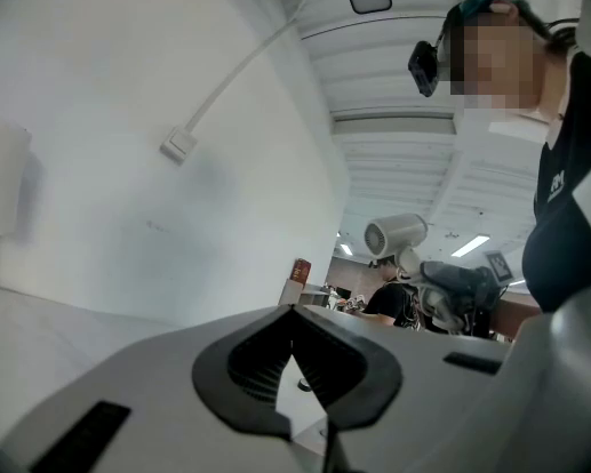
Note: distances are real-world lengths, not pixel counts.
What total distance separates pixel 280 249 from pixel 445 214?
248.1cm

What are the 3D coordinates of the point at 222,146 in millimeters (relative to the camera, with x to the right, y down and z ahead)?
(-293, -356, 603)

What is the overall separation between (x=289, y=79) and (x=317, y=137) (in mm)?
518

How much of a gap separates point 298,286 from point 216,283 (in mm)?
627

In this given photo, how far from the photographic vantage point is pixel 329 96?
4.177ft

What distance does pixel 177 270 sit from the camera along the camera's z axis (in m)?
0.550

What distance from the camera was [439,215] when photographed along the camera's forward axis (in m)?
2.102

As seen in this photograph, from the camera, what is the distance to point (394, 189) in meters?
2.260

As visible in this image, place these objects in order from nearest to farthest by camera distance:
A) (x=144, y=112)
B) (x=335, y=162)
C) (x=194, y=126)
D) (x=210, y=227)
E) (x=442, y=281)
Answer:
1. (x=442, y=281)
2. (x=144, y=112)
3. (x=194, y=126)
4. (x=210, y=227)
5. (x=335, y=162)

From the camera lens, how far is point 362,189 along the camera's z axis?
8.298ft

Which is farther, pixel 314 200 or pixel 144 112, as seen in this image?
pixel 314 200

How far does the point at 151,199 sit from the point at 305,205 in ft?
3.349

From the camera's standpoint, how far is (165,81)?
339mm

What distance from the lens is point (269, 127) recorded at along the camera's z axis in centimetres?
79.8

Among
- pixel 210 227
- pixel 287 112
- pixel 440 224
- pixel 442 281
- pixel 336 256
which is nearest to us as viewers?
pixel 442 281

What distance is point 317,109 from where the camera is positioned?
119.4 cm

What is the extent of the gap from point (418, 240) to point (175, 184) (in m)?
0.688

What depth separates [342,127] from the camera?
4.804 ft

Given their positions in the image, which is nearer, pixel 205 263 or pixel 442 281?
pixel 442 281

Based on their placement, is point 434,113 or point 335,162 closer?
point 434,113

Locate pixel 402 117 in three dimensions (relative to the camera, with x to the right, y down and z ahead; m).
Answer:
(0.995, -1.072, 1.220)

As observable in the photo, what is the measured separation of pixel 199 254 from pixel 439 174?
2.502m

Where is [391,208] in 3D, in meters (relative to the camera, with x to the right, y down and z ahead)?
(1.680, -0.469, 2.775)
